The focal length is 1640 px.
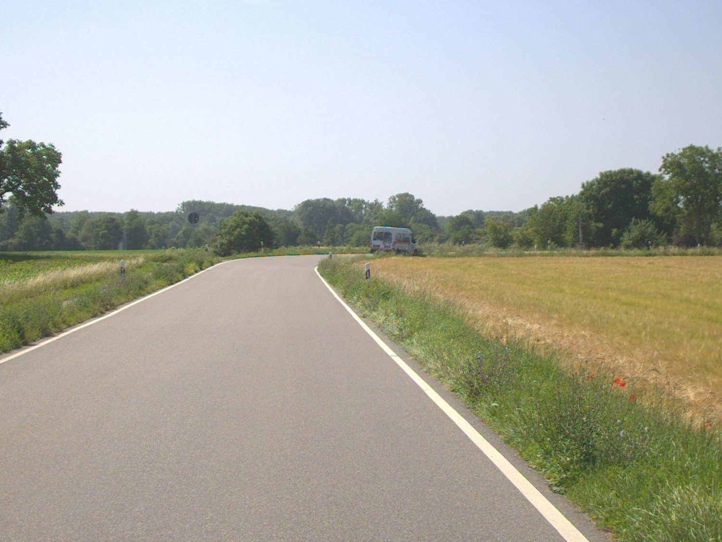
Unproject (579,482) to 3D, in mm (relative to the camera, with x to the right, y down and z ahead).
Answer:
(1343, 1292, 10116)

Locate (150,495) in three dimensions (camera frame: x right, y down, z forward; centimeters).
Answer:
(-127, 135, 990)

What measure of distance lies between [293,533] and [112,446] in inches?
157

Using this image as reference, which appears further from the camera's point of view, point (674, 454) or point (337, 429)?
point (337, 429)

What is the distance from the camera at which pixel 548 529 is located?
29.4ft

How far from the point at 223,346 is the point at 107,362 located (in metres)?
3.29

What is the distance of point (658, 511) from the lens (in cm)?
840

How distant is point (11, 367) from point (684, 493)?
13.5m

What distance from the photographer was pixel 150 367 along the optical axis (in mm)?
20455

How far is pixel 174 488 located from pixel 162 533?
62.9 inches

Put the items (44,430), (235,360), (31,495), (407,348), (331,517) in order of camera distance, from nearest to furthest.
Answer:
(331,517) < (31,495) < (44,430) < (235,360) < (407,348)

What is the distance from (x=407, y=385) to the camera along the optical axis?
1852cm

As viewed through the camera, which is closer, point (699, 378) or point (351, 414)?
point (351, 414)

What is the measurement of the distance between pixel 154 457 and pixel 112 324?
1925cm

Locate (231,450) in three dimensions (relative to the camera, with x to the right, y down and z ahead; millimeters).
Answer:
(-956, 1315, 12063)

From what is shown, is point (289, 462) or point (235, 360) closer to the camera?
point (289, 462)

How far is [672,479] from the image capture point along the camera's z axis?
29.6 feet

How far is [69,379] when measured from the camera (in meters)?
18.8

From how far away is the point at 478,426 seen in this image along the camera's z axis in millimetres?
14075

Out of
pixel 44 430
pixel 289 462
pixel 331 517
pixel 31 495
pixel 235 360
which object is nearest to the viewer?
pixel 331 517

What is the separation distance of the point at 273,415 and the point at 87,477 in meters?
3.93

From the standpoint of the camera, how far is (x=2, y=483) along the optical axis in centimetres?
1052

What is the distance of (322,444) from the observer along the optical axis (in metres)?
12.6
